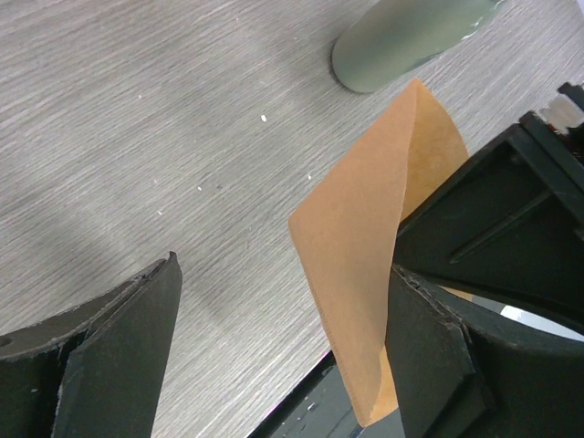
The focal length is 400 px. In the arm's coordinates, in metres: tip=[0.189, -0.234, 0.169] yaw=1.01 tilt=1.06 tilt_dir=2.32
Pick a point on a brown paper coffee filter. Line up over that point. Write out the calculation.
Brown paper coffee filter: at (346, 289)
Going straight down, the gripper lands at: (193, 270)
Gap right in the image ≈ 0.035 m
Gap up in the image ≈ -0.009 m
Image right, in the arm's axes = (cos(yaw), sin(yaw)) = (cos(1.01), sin(1.01)) = (0.532, 0.847)
Image up, in the arm's axes = (-sin(yaw), cos(yaw)) = (-0.847, 0.532)
Move = gap right × image right + gap up × image up = 0.035 × (0.532, 0.847) + (-0.009) × (-0.847, 0.532) = (0.026, 0.025) m
Goal = tip + move = (0.189, -0.234) + (0.026, 0.025) = (0.215, -0.209) m
Length of the move = √(0.026² + 0.025²) = 0.036 m
Lined up to begin with (within 0.02 m)? 0.036 ≥ 0.02, so no
